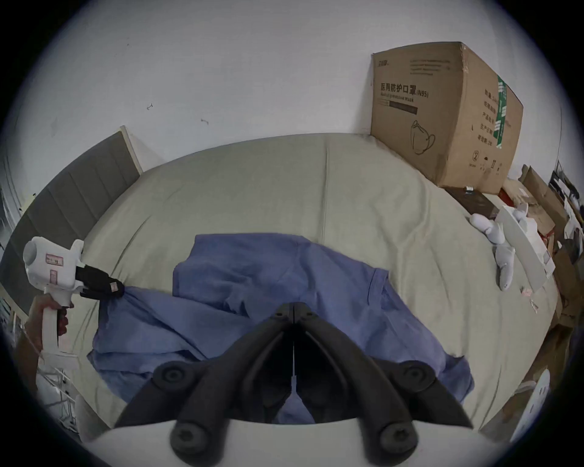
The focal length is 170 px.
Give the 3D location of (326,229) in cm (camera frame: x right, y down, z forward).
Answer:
(6.3, -0.9, 30.9)

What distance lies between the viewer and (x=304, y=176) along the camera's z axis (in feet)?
1.50

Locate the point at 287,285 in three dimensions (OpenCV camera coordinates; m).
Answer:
(-0.006, 0.070, 0.226)

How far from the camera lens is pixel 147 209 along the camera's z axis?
443 millimetres

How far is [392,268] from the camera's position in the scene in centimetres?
23.8

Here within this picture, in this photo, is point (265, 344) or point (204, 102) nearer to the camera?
point (265, 344)

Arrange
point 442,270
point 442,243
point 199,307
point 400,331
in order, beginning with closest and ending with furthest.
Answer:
point 400,331
point 199,307
point 442,270
point 442,243

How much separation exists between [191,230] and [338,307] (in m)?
0.33

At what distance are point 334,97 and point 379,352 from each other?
1.01m

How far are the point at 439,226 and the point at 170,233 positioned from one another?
609 mm

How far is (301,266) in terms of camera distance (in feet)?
0.81

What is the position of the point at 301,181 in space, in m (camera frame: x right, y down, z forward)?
(0.026, -0.139, 0.440)

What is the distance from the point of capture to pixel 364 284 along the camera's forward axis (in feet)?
0.72

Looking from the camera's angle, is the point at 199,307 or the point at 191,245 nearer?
the point at 199,307

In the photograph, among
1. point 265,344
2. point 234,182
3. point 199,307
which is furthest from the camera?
point 234,182

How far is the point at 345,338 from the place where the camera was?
0.223 feet

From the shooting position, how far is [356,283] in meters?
0.22

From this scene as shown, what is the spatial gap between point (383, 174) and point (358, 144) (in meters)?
0.30

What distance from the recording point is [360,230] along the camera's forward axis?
0.30 metres

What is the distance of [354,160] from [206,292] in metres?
0.56

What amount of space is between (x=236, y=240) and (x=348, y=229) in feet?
0.66

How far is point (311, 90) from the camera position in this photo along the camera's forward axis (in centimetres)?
67.3

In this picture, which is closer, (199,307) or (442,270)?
(199,307)
